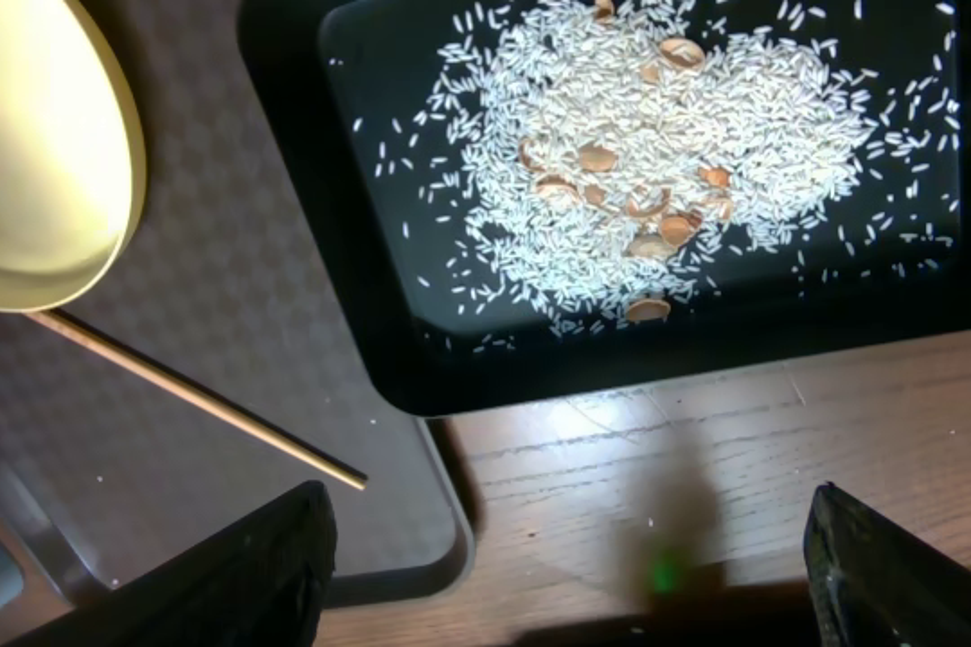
Forward gap along the approach axis between gripper tips and the yellow plate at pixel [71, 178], in inches? Leave out the unit.
8.6

Looking at the image, how far left or right of the fingertips is the yellow plate, in inches? Leave out the unit. Use signs: + is right.
-9.7

Should you shift left or right to be lined up with the black tray at pixel [781, 317]?
right

Would the black tray at pixel [781, 317] remain out ahead of the end effector after it moves 3 inches forward?
yes

